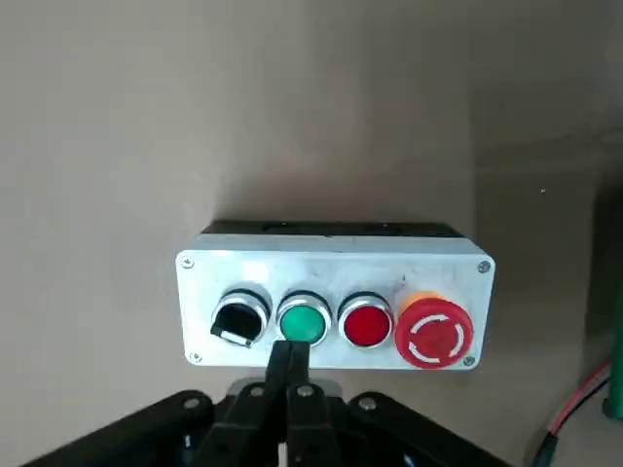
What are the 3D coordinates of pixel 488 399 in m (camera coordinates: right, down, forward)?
(0.141, 0.129, 0.302)

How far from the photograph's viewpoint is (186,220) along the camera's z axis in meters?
0.26

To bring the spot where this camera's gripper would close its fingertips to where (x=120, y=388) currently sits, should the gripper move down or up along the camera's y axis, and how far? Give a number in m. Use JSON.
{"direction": "down", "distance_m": 0.070}

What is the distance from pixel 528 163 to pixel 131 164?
10.32 inches

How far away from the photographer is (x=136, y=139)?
244 mm

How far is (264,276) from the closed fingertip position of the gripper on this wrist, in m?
0.06

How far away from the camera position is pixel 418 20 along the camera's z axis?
22.4 cm

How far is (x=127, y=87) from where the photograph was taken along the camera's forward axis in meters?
0.23

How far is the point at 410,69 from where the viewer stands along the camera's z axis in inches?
9.13

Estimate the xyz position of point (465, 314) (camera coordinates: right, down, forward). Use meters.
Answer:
(0.075, 0.037, 0.185)

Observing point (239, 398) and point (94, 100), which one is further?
point (94, 100)

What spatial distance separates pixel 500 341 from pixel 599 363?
8.0cm

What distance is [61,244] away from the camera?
26.5 cm

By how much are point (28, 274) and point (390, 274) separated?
0.26 metres

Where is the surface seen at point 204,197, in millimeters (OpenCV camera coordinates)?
(-73, -28, 255)

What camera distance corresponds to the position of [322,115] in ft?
0.79

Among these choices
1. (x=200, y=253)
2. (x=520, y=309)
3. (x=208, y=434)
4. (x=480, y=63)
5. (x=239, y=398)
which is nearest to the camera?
(x=208, y=434)

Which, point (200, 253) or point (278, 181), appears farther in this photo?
point (278, 181)

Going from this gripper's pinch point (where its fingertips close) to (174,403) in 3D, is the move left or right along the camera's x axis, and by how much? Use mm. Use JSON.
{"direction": "left", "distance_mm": 29}

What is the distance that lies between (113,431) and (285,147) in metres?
0.19

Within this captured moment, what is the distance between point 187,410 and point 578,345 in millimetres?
303

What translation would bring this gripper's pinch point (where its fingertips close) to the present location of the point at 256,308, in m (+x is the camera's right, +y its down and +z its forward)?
(-0.021, -0.015, 0.038)

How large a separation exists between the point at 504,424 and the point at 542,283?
0.13 metres

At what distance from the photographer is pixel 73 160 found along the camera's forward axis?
0.25 m

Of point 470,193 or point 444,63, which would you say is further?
point 470,193

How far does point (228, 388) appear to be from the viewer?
0.984 ft

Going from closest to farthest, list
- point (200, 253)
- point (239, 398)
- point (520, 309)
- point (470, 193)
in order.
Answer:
point (239, 398), point (200, 253), point (470, 193), point (520, 309)
